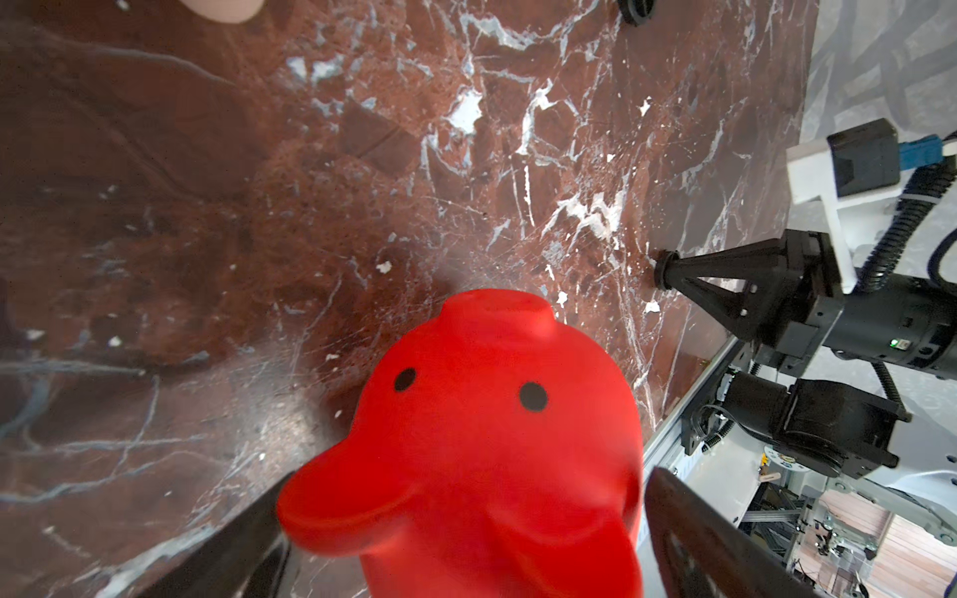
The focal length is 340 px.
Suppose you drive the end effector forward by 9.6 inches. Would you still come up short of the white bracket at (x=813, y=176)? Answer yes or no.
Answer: No.
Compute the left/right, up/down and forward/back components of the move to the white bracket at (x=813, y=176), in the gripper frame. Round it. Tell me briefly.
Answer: It's 8 inches right, 2 inches up and 6 inches forward.
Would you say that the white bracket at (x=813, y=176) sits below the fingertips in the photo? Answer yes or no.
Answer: No.
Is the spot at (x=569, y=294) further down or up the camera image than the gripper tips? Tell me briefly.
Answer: The spot at (x=569, y=294) is further up in the camera image.
